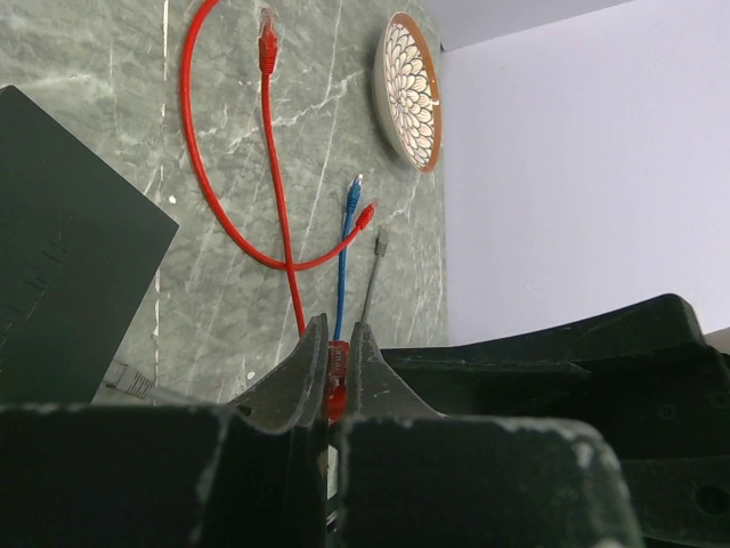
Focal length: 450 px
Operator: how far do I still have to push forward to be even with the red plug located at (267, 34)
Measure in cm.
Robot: approx. 30.4 cm
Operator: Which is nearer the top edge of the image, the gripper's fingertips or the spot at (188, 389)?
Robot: the gripper's fingertips
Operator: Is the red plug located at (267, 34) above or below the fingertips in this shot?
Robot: above
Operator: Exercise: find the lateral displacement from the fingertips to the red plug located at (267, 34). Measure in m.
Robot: left 0.077 m
